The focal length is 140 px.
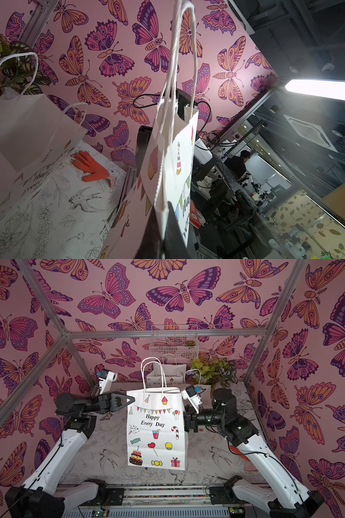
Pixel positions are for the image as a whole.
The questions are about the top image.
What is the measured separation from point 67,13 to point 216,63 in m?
0.687

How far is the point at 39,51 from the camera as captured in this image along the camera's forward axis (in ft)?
1.999

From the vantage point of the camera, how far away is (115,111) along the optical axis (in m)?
0.738

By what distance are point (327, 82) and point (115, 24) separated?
853mm

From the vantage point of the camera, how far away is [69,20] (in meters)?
0.586

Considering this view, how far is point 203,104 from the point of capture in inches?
30.67

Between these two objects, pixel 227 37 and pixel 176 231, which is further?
pixel 227 37

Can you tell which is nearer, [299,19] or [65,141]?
[65,141]

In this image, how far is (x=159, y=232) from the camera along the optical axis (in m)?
0.066

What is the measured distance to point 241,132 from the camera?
2.756ft

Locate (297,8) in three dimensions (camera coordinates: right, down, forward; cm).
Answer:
(129.3, -116.5, 156.6)

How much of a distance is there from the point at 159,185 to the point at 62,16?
83.0 cm

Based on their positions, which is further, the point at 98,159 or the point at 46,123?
the point at 98,159

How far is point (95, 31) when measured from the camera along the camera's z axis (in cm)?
61.1

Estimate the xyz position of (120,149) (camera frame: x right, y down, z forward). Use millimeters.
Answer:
(-301, 110, 814)

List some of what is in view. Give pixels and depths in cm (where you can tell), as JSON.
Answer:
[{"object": "paper bag", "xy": [174, 161]}, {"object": "orange glove", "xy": [91, 166], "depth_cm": 63.7}]

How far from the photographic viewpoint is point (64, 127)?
0.361 m

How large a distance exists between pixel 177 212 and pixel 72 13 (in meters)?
0.818
